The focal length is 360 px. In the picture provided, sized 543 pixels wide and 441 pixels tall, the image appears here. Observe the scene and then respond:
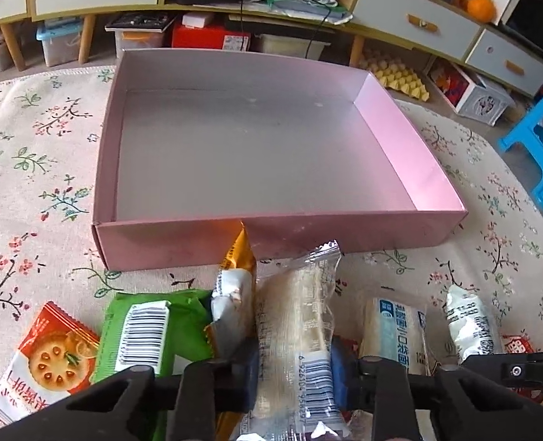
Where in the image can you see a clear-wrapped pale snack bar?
[296,311]

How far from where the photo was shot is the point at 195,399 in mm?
75

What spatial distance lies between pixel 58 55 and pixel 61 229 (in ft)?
3.296

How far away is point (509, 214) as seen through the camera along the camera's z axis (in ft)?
1.111

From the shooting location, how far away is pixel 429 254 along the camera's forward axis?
0.870 ft

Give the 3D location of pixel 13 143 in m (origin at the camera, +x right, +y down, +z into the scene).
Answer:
(-0.219, -0.072, 0.236)

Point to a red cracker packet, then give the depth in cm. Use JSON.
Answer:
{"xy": [44, 362], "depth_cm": 14.0}

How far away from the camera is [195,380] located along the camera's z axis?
0.279ft

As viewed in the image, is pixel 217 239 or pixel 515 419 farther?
pixel 217 239

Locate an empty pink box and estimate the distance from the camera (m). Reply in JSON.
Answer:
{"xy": [411, 129], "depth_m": 0.300}

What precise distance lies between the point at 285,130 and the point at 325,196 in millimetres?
81

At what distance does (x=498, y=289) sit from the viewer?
0.855 feet

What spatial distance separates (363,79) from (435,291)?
237mm

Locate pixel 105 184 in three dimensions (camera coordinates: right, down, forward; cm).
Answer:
(-9.6, -2.3, 18.9)

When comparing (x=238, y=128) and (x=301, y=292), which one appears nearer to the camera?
(x=301, y=292)

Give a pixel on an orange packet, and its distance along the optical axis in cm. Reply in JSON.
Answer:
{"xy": [239, 258], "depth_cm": 16.5}

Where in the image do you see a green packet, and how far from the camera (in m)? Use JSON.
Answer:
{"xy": [144, 334], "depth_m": 0.131}

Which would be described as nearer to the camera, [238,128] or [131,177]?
[131,177]

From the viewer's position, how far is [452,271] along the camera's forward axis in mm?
260

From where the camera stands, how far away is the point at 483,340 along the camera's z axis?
0.564ft

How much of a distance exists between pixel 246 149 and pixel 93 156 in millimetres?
123

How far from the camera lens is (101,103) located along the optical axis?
11.27 inches
